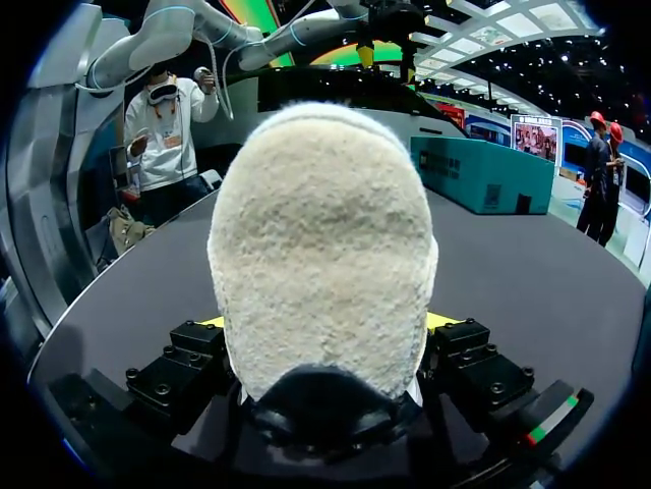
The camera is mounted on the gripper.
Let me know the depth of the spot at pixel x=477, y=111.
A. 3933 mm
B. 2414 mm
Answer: A. 3933 mm
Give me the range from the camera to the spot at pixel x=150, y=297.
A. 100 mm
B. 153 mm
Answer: B. 153 mm
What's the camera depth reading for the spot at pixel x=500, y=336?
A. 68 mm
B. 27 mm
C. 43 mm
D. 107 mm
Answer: D. 107 mm
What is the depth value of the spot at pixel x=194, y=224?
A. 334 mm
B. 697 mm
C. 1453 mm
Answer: A. 334 mm
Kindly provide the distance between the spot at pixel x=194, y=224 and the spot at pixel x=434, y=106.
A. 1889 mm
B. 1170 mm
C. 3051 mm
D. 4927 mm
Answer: C. 3051 mm
